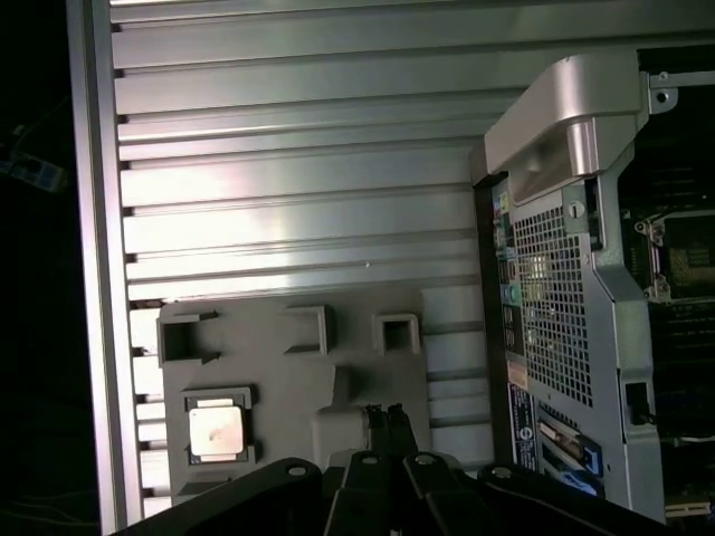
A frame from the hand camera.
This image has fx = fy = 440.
Between the surface at (x=76, y=265) and the surface at (x=403, y=53), which is nearer the lens?
Answer:
The surface at (x=403, y=53).
Between the surface at (x=327, y=410) and the surface at (x=404, y=77), what's the distance?
Answer:
I'd say 28.5 centimetres.
how far apart the surface at (x=504, y=275) and the surface at (x=196, y=213)
Answer:
approx 25.9 centimetres
Estimate the distance from the camera to the surface at (x=196, y=213).
Answer:
That's 37.5 centimetres.
How far into the scene is the surface at (x=504, y=275), counting from the camera?
Answer:
34.6 centimetres.
How much distance separates the camera from the surface at (x=404, y=77)?
Answer:
Roughly 37.6 centimetres.
How far into the scene is the surface at (x=327, y=410), counting from the camera?
Answer:
23.5 centimetres or so.
